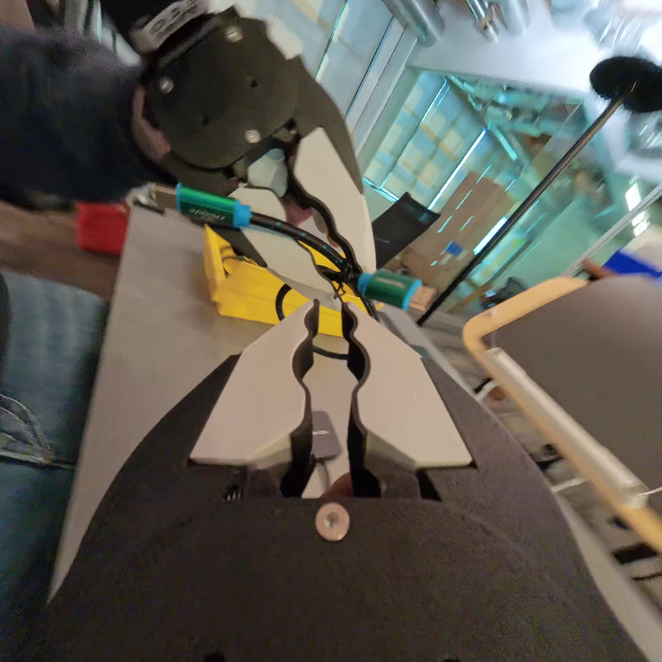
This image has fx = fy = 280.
How far is it from the point at (x=413, y=419) over to the point at (x=445, y=103), in m? Answer in JSON. -> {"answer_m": 6.34}
Can you see whether the point at (x=2, y=189) or the point at (x=413, y=419) is farther from the camera? Answer in JSON. -> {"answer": "point at (x=2, y=189)"}
What is the depth value of the point at (x=393, y=52), in m? Answer in JSON. -> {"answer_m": 4.17}
